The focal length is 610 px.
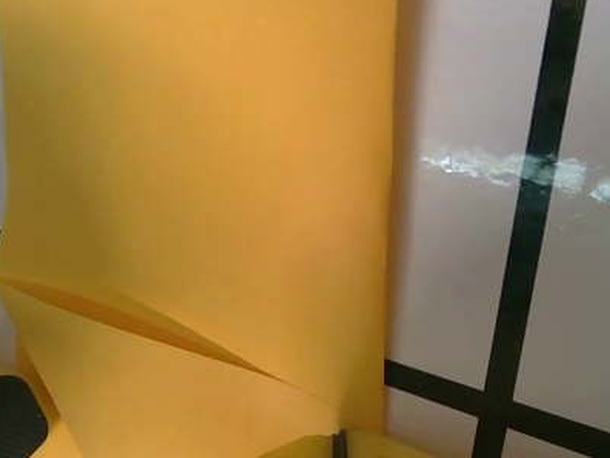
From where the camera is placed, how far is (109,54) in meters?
0.11

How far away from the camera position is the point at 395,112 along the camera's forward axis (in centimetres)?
8.3

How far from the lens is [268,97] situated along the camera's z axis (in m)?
0.09

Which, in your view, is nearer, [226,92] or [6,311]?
[226,92]

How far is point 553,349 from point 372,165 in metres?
0.03

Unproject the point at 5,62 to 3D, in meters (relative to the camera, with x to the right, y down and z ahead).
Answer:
(-0.063, -0.035, 0.130)

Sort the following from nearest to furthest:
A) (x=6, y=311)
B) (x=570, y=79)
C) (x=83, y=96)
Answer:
(x=570, y=79), (x=83, y=96), (x=6, y=311)

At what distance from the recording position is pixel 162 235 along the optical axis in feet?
0.36

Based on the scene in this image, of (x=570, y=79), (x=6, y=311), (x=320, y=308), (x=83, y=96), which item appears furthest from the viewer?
(x=6, y=311)

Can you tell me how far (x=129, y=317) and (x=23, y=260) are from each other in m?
0.03

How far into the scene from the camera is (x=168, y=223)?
0.357 feet

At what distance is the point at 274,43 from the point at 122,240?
0.162 feet

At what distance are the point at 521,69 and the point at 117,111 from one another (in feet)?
0.24

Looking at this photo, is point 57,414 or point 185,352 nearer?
point 185,352

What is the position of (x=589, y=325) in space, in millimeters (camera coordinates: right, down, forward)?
(35, 12, 73)

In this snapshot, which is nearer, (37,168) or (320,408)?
(320,408)

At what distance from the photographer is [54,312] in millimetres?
130

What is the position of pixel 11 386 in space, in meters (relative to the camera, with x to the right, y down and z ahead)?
(-0.062, 0.033, 0.128)

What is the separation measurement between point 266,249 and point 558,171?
0.149ft

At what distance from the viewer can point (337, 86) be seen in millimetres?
86

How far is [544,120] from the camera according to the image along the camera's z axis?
0.239ft

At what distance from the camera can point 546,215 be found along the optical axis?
74 millimetres
